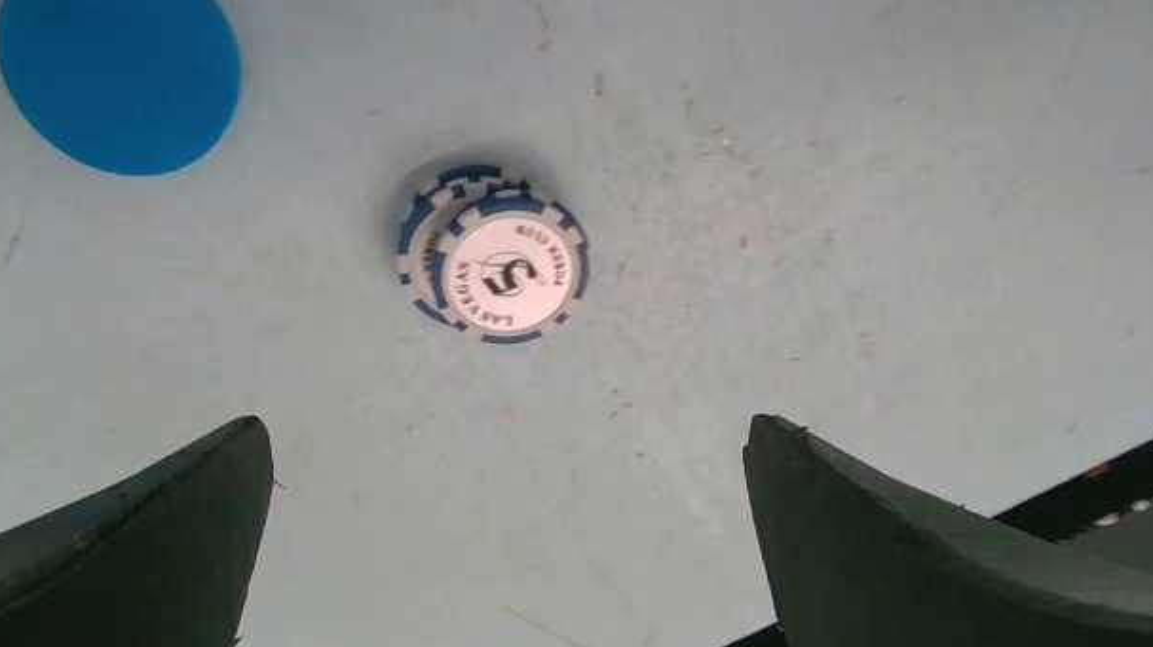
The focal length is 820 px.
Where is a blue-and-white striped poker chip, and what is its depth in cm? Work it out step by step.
Position in the image: (530, 219)
Edge pixels: (482, 341), (540, 196)
Size in pixels = √((540 − 482)² + (341 − 196)²) = 156 px
Physical size ≈ 4.1 cm
Distance from the camera = focal length × physical size ÷ size in pixels = 820 × 4.1 ÷ 156 = 21.6 cm
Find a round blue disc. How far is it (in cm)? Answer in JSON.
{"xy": [116, 42], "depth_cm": 17.8}
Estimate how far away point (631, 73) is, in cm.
20.1
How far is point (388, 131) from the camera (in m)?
0.199
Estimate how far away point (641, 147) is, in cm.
21.1
